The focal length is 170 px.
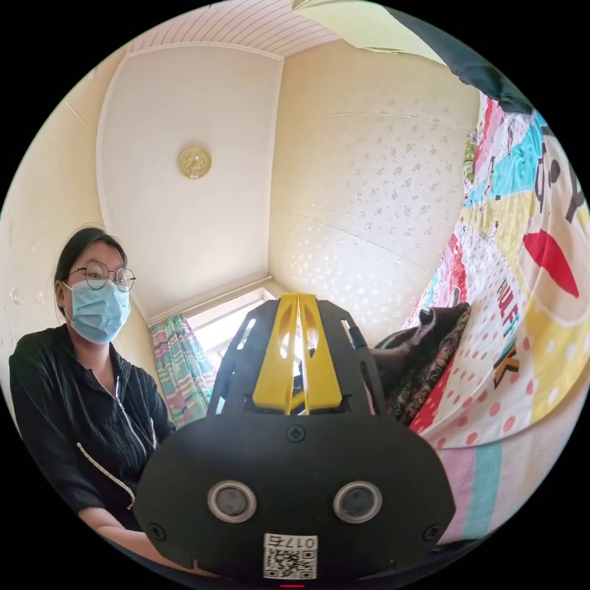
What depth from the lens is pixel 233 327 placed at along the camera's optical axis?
276.8 centimetres

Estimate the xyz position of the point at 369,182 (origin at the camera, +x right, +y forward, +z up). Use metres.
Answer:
(0.764, 1.431, 1.195)

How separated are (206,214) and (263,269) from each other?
1579mm

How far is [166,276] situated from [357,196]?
2825 millimetres

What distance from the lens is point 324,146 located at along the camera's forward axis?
1.531 metres

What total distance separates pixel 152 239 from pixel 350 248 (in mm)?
2592

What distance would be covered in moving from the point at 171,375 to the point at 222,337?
3.390 feet

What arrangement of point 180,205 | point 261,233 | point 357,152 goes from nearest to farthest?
point 357,152
point 180,205
point 261,233

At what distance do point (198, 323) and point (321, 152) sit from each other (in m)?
3.157

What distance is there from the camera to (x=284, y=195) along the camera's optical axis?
91.13 inches

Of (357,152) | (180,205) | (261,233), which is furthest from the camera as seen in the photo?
(261,233)

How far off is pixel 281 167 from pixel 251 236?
4.064 feet

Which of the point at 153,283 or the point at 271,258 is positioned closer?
the point at 153,283

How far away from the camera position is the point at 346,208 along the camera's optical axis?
176.2 cm

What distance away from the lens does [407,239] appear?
4.639 feet

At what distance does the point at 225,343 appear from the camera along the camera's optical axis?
8.196 feet

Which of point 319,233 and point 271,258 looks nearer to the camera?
point 319,233

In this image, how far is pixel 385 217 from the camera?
149.3 centimetres

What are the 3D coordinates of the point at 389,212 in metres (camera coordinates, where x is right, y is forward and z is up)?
(0.937, 1.437, 0.860)

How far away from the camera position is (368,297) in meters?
2.027

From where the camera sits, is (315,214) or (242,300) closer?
(315,214)

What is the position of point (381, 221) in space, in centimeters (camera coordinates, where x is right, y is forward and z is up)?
(88.8, 154.0, 80.3)

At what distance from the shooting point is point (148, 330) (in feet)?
7.242
